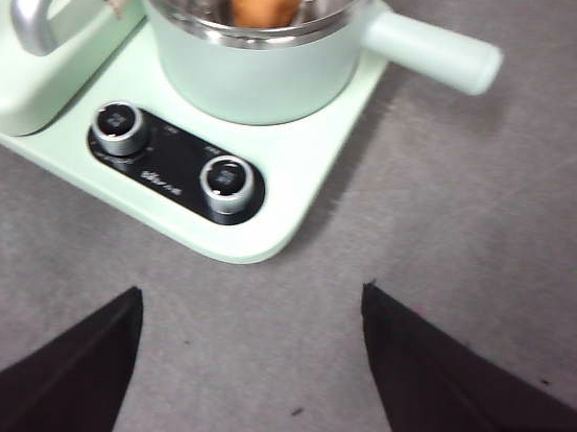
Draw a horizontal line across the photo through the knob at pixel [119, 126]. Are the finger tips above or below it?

below

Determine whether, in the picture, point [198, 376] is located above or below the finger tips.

below

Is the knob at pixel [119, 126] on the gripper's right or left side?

left

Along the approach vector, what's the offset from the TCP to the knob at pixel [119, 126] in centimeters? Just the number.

20.2

